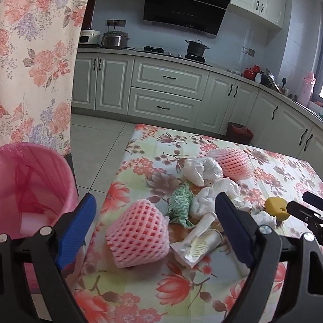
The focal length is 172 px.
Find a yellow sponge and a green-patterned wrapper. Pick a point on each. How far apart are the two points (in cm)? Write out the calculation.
Yellow sponge: pixel (276, 208), depth ≈ 28.9 cm
Green-patterned wrapper: pixel (180, 201), depth ≈ 28.4 cm
Offset in the image plane ≈ 22.2 cm
Depth offset = 28.9 − 28.4 = 0.5 cm
Total distance = √(offset in the image plane² + depth offset²) = √(22.2² + 0.5²) = 22.2 cm
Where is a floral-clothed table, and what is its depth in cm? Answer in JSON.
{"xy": [184, 290], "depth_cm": 18.2}
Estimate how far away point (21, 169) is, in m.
0.274
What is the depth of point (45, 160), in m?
0.275
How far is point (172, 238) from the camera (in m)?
0.256
